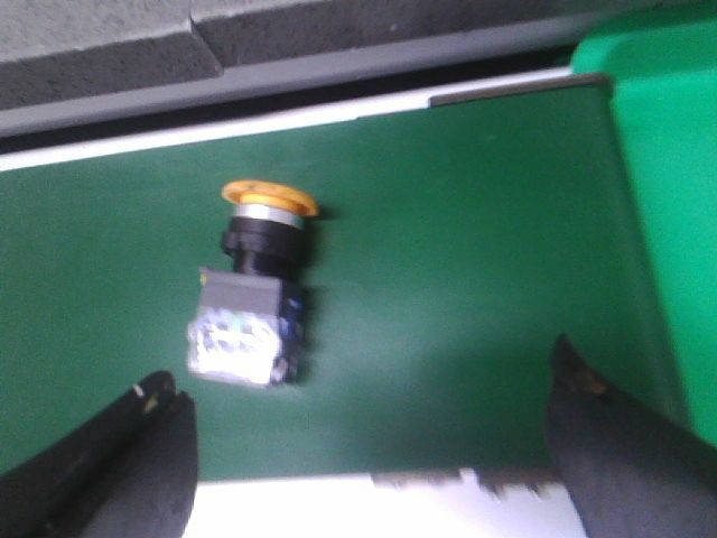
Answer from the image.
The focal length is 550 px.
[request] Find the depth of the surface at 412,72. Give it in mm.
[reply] Roughly 303 millimetres.
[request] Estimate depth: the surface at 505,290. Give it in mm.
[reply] Roughly 215 millimetres.
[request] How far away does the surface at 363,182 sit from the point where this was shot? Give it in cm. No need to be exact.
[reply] Roughly 24 centimetres.
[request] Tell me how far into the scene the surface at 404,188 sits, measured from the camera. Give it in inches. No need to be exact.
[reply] Roughly 9 inches.
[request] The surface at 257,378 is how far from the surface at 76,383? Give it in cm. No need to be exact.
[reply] Roughly 9 centimetres.
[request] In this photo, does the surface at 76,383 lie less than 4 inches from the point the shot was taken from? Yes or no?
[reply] No.
